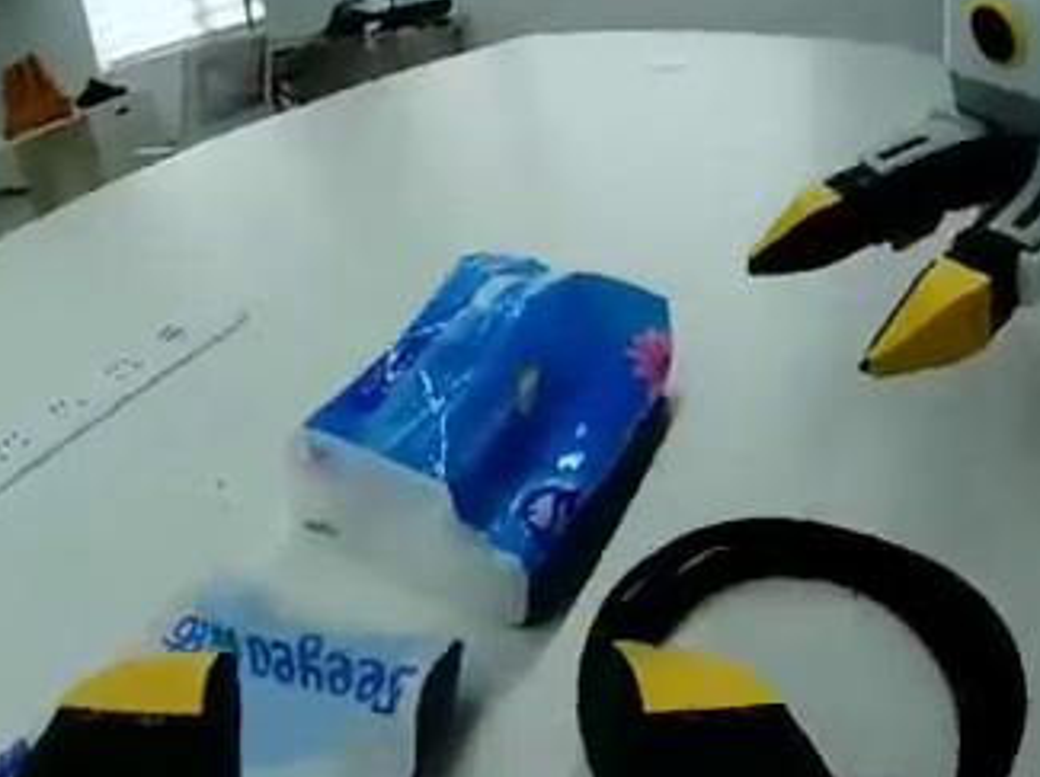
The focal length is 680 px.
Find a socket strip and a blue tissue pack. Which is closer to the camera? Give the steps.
Socket strip: at (139, 372), depth ≈ 36.6 cm
Blue tissue pack: at (481, 455), depth ≈ 19.3 cm
Depths: 19.3 < 36.6
Answer: blue tissue pack
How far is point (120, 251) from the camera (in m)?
0.581
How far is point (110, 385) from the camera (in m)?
0.358
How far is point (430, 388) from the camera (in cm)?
20.5
